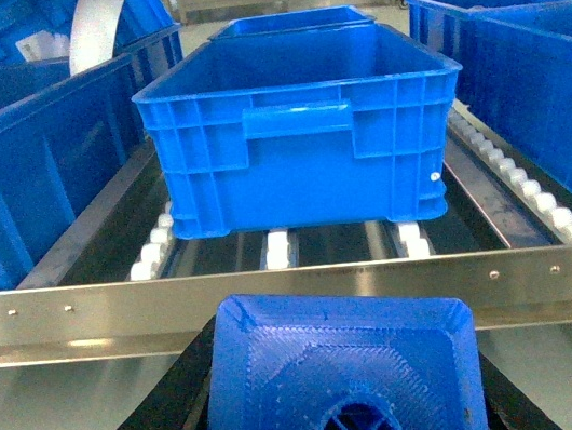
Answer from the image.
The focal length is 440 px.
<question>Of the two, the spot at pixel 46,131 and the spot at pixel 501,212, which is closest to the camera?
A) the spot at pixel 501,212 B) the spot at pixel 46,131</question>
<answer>A</answer>
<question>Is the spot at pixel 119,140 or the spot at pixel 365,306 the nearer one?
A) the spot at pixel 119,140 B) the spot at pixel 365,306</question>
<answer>B</answer>
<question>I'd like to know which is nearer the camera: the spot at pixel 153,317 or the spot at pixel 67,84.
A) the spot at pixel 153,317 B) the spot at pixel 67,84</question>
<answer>A</answer>
